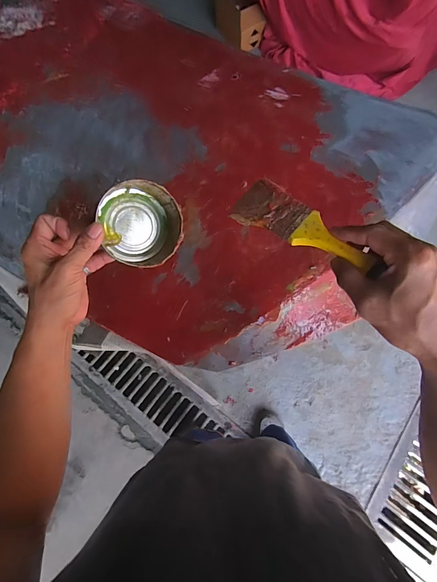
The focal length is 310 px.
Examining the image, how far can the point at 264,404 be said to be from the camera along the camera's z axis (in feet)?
4.346

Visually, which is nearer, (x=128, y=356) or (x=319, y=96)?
(x=319, y=96)

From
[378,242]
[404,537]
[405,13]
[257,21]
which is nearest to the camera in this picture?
[378,242]

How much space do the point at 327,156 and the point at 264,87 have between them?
22.3 centimetres

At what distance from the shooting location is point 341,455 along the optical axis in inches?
49.31

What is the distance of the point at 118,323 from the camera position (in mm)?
494

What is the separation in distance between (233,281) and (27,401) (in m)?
0.315

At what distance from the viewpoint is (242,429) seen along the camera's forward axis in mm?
1292

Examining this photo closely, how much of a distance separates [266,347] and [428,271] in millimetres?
285

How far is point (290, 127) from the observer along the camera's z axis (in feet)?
2.077

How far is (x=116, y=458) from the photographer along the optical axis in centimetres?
127.3

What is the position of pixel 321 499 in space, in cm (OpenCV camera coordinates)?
(10.4, 21.2, 31.3)

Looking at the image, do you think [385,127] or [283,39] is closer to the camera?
[385,127]

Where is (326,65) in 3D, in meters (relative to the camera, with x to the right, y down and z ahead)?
(0.693, -1.450, 1.982)

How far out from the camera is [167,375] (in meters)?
1.374

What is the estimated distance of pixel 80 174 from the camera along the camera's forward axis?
1.818ft

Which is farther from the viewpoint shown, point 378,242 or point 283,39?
point 283,39

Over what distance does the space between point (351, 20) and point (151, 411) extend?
7.538 ft

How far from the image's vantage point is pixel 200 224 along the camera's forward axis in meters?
0.529

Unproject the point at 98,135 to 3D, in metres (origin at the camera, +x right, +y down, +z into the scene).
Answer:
(-0.229, -0.296, 0.586)

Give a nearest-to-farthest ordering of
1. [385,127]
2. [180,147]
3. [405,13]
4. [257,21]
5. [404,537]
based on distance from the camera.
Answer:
1. [180,147]
2. [385,127]
3. [404,537]
4. [405,13]
5. [257,21]

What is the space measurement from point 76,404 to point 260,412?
0.797m

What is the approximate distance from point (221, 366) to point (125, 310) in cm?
17.9
